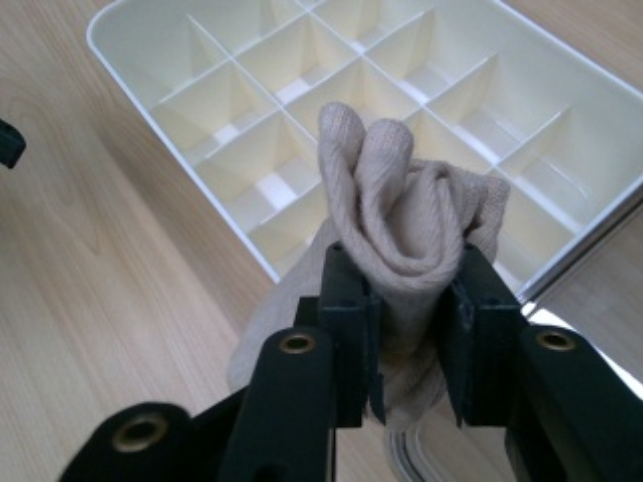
the rolled beige sock near x=402, y=235 distance to camera: 8.7cm
the spot at pixel x=149, y=372 distance to camera: 26.8cm
the spot at pixel x=185, y=432 distance to camera: 5.7cm
the spot at pixel x=418, y=109 distance to camera: 25.6cm
the spot at pixel x=635, y=103 distance to camera: 20.9cm
the spot at pixel x=53, y=217 distance to camera: 32.4cm
